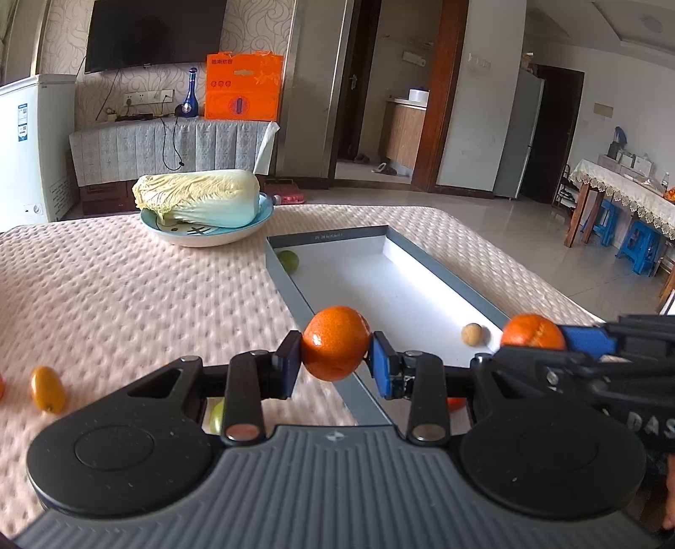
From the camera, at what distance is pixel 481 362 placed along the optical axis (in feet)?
0.311

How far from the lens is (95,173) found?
1338mm

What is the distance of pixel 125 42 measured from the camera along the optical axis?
124.0 centimetres

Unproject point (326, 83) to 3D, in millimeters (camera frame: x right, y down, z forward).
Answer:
(-70, -1250, 1923)

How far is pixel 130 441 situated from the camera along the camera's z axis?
4.8 cm

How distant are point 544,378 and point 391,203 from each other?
2310mm

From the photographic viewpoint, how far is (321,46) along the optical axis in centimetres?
177.0

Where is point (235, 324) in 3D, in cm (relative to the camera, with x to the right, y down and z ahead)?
(-9.5, 5.6, 28.3)

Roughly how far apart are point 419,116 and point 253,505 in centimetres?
331.1

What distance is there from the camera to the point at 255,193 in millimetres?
440

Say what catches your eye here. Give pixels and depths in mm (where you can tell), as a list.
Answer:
- grey tray (295, 292): 279 mm
- small orange kumquat (47, 389)
- Chinese cabbage (198, 203): 401 mm
- orange mandarin (336, 342): 137 mm
- green fruit (216, 416)

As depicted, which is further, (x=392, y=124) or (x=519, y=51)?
(x=392, y=124)

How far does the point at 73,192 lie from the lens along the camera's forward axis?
1.392m

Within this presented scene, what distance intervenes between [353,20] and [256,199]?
2.078 metres

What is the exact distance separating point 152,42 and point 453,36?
7.565 ft

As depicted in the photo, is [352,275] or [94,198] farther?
[94,198]

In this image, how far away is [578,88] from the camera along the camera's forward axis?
9.150ft

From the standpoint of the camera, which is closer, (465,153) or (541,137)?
(465,153)
